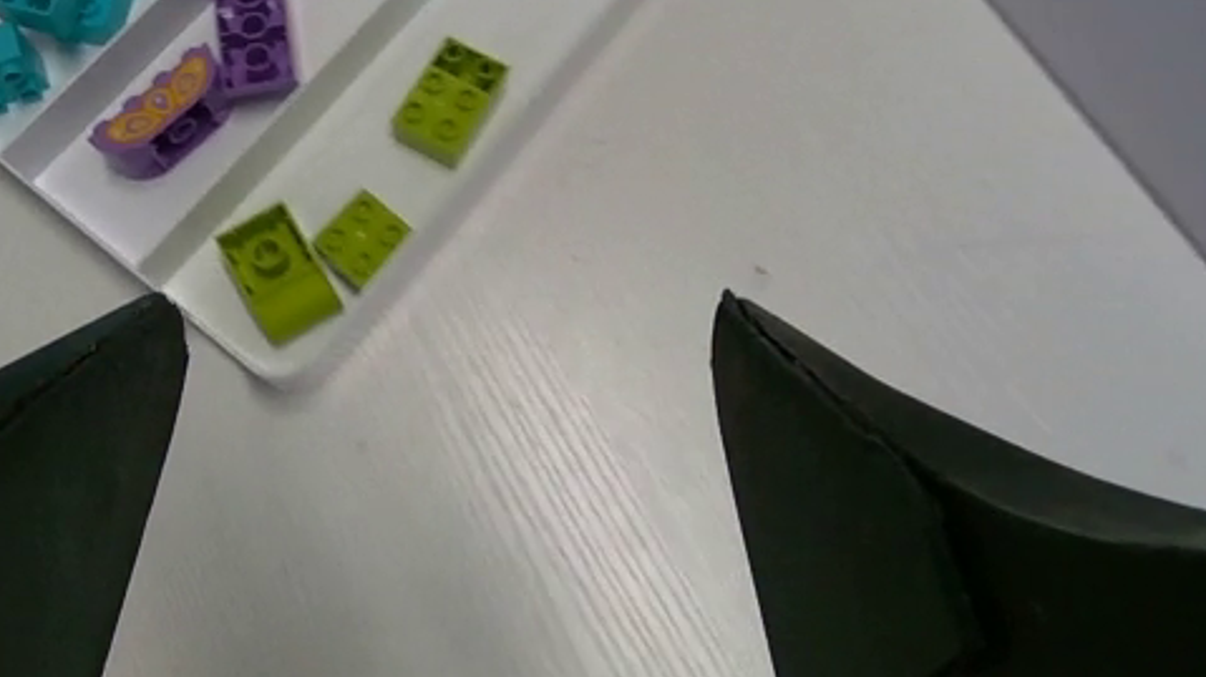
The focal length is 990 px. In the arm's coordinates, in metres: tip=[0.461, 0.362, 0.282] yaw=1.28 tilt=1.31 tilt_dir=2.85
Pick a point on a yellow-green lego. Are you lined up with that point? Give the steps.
Yellow-green lego: at (363, 237)
Going straight down, the gripper lands at: (471, 518)
Gap right in the picture ≈ -0.045 m
Gap up in the picture ≈ 0.105 m
Picture right, in the arm's axes = (cos(yaw), sin(yaw)) = (cos(1.28), sin(1.28)) = (0.287, 0.958)
Picture up, in the arm's axes = (-sin(yaw), cos(yaw)) = (-0.958, 0.287)
Move = gap right · picture right + gap up · picture up = -0.045 · (0.287, 0.958) + 0.105 · (-0.958, 0.287) = (-0.114, -0.013) m
New position = tip + move = (0.461, 0.362) + (-0.114, -0.013) = (0.347, 0.349) m
Length of the move = √((-0.114)² + (-0.013)²) = 0.115 m
Lined up (within 0.02 m)? 0.115 ≥ 0.02, so no
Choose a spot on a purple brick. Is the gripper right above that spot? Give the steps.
Purple brick: at (167, 119)
Going straight down, the gripper lands at: (471, 518)
Gap right in the picture ≈ -0.127 m
Gap up in the picture ≈ 0.152 m
Picture right, in the arm's axes = (cos(yaw), sin(yaw)) = (cos(1.28), sin(1.28)) = (0.287, 0.958)
Picture up, in the arm's axes = (-sin(yaw), cos(yaw)) = (-0.958, 0.287)
Move = gap right · picture right + gap up · picture up = -0.127 · (0.287, 0.958) + 0.152 · (-0.958, 0.287) = (-0.182, -0.078) m
New position = tip + move = (0.461, 0.362) + (-0.182, -0.078) = (0.279, 0.284) m
Length of the move = √((-0.182)² + (-0.078)²) = 0.198 m
Lined up (within 0.02 m)? 0.198 ≥ 0.02, so no
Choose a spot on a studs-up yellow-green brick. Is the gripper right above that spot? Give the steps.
Studs-up yellow-green brick: at (283, 288)
Going straight down, the gripper lands at: (471, 518)
Gap right in the picture ≈ -0.076 m
Gap up in the picture ≈ 0.085 m
Picture right, in the arm's axes = (cos(yaw), sin(yaw)) = (cos(1.28), sin(1.28)) = (0.287, 0.958)
Picture up, in the arm's axes = (-sin(yaw), cos(yaw)) = (-0.958, 0.287)
Move = gap right · picture right + gap up · picture up = -0.076 · (0.287, 0.958) + 0.085 · (-0.958, 0.287) = (-0.103, -0.048) m
New position = tip + move = (0.461, 0.362) + (-0.103, -0.048) = (0.358, 0.314) m
Length of the move = √((-0.103)² + (-0.048)²) = 0.114 m
Lined up (within 0.02 m)? 0.114 ≥ 0.02, so no
